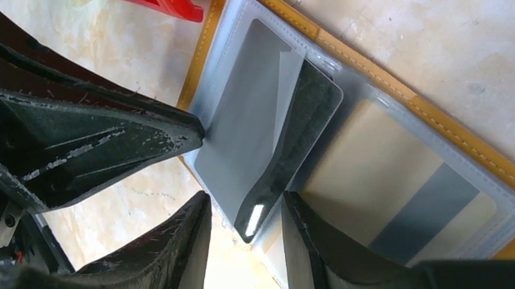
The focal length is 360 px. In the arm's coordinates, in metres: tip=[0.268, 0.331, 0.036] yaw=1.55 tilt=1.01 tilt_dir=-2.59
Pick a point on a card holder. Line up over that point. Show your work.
Card holder: at (487, 164)
Where the gripper would land: (261, 194)
Gap right in the picture ≈ 0.082 m
Gap up in the picture ≈ 0.019 m
Picture right, in the arm's axes = (cos(yaw), sin(yaw)) = (cos(1.55), sin(1.55)) = (0.021, 1.000)
Picture up, in the arm's axes = (-sin(yaw), cos(yaw)) = (-1.000, 0.021)
Move = gap right · picture right + gap up · picture up = 0.082 · (0.021, 1.000) + 0.019 · (-1.000, 0.021) = (-0.017, 0.082) m
New position = tip + move = (0.268, 0.331) + (-0.017, 0.082) = (0.251, 0.413) m
Length of the move = √((-0.017)² + 0.082²) = 0.084 m
Lined up before moving (within 0.02 m)? 0.084 ≥ 0.02, so no
